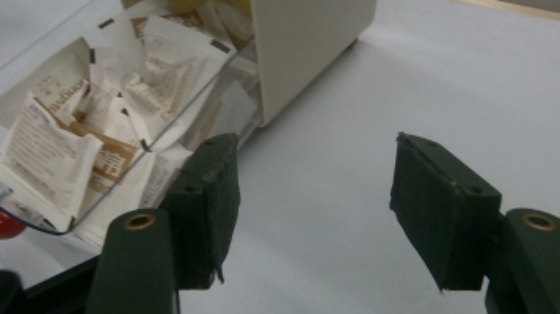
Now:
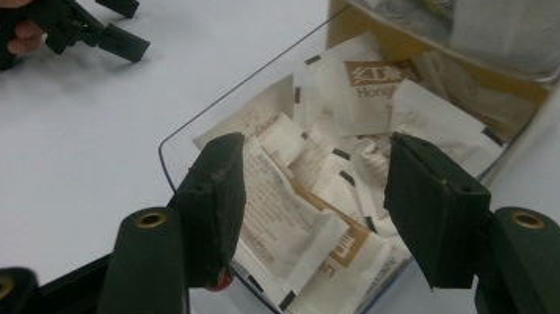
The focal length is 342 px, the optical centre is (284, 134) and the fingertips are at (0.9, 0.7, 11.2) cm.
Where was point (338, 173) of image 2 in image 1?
[120, 111]
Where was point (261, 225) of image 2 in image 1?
[41, 166]
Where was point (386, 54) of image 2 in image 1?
[174, 8]
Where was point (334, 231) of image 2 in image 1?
[93, 150]
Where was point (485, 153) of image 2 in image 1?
[214, 60]
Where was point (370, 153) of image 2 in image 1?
[135, 84]
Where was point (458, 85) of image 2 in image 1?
[233, 23]
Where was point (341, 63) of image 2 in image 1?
[128, 21]
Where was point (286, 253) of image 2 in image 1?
[62, 184]
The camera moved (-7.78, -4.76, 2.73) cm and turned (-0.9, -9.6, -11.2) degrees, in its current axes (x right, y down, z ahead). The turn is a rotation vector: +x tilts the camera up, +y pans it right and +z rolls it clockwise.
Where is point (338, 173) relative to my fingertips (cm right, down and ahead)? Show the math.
In image 1: (120, 111)
Lens distortion: small
Corrected for the turn = (120, 111) rotated by (0.9, 9.6, 11.2) degrees = (193, 83)
Parallax in x = 193 - 338 = -145 px
Pixels from centre = 193 - 284 = -91 px
Depth = (focal length * move right - pixels from centre * move ahead) / parallax = (342 * (-7.78) - (-91) * 2.73) / (-145) = (-2660.76 - (-248.43)) / (-145) = -2412.33 / (-145) = 16.6 cm
Right of the camera = (x - centre x) * depth / focal length = (338 - 284) * 16.6 / 342 = 2.6 cm
Down from the camera = (y - centre y) * depth / focal length = (173 - 134) * 16.6 / 342 = 1.9 cm
From the fingertips = (right, down, depth) - fingertips = (2.6, 1.9, 16.6) - (0.9, 0.7, 11.2) = (1.7, 1.2, 5.4) cm
Between the fingers? no
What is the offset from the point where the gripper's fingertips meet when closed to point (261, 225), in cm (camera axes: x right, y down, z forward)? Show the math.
In image 1: (41, 166)
Lens distortion: small
Corrected for the turn = (41, 166) rotated by (0.9, 9.6, 11.2) degrees = (118, 120)
Parallax in x = 118 - 261 = -143 px
Pixels from centre = 118 - 284 = -166 px
Depth = (focal length * move right - pixels from centre * move ahead) / parallax = (342 * (-7.78) - (-166) * 2.73) / (-143) = (-2660.76 - (-453.18)) / (-143) = -2207.58 / (-143) = 15.4 cm
Right of the camera = (x - centre x) * depth / focal length = (261 - 284) * 15.4 / 342 = -1.0 cm
Down from the camera = (y - centre y) * depth / focal length = (225 - 134) * 15.4 / 342 = 4.1 cm
From the fingertips = (right, down, depth) - fingertips = (-1.0, 4.1, 15.4) - (0.9, 0.7, 11.2) = (-1.9, 3.4, 4.2) cm
Between the fingers? no
